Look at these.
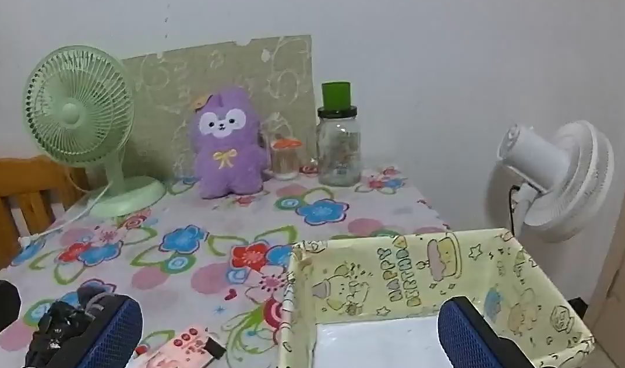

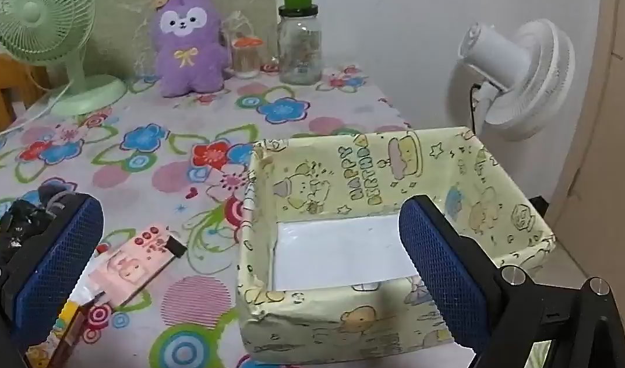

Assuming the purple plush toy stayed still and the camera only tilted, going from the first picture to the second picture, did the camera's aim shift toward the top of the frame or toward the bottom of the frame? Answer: toward the bottom of the frame
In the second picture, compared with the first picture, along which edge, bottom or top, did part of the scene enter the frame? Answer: bottom
